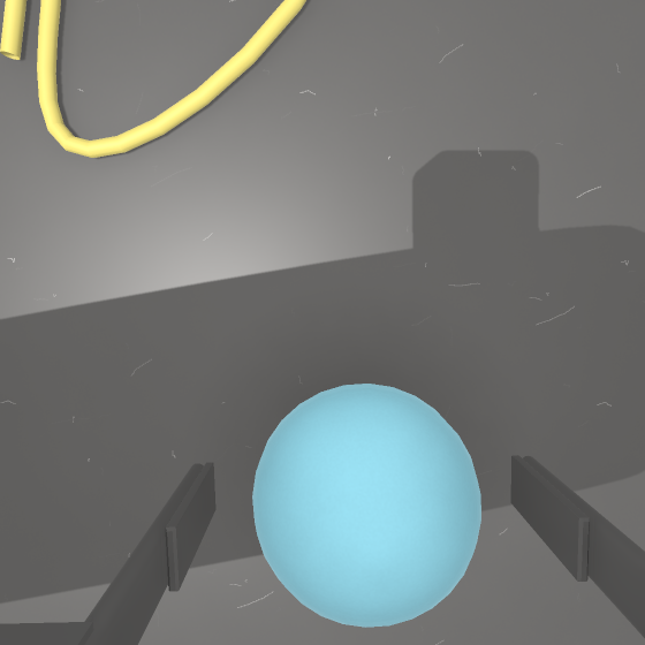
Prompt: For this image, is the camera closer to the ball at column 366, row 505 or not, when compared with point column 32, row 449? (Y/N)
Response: Y

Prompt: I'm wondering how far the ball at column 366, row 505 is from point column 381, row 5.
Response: 6.3 inches

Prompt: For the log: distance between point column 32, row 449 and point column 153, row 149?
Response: 4.7 inches

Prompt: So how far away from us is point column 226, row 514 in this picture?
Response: 6.8 inches

